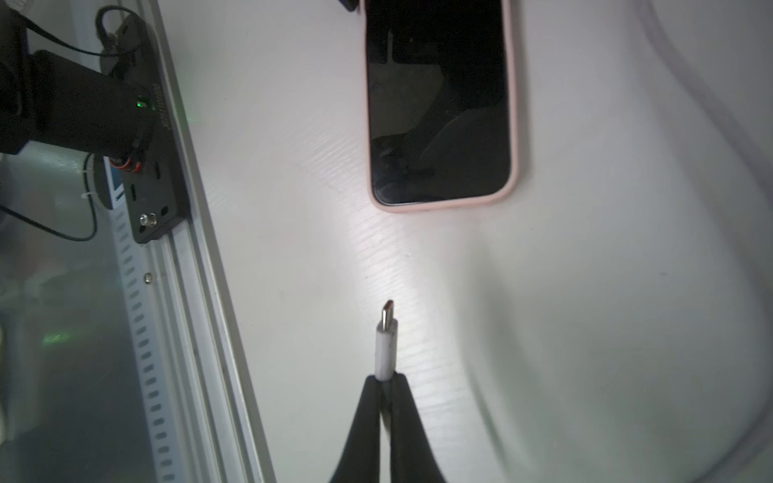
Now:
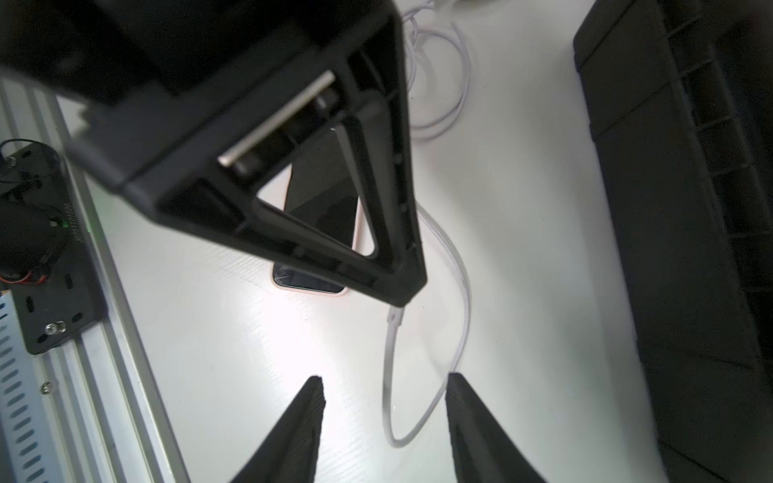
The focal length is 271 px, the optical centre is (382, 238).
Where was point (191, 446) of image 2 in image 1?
[261, 380]
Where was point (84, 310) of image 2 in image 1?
[169, 204]
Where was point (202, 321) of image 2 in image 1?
[274, 235]
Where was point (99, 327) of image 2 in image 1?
[185, 225]
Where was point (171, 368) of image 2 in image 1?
[243, 284]
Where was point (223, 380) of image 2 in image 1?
[295, 315]
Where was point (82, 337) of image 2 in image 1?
[173, 233]
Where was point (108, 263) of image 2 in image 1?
[191, 154]
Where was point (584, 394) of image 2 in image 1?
out of view
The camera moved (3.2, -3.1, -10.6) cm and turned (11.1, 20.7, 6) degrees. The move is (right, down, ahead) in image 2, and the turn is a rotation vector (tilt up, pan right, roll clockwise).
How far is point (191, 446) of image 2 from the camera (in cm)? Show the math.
In image 1: (261, 380)
Lens distortion: small, but non-square pixels can throw off triangulation
Depth by eye: about 24.0 cm
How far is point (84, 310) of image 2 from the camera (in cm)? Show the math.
In image 1: (169, 204)
Lens distortion: small
Corrected for the turn = (169, 204) rotated by (-11.1, -20.7, -6) degrees = (-68, 295)
Parallax in x = -68 - 84 = -152 px
Pixels from centre = -68 - 382 = -450 px
Depth = (focal length * move right - pixels from centre * move ahead) / parallax = (271 * 3.2 - (-450) * (-10.6)) / (-152) = (867.2 - 4770) / (-152) = -3902.8 / (-152) = 25.7 cm
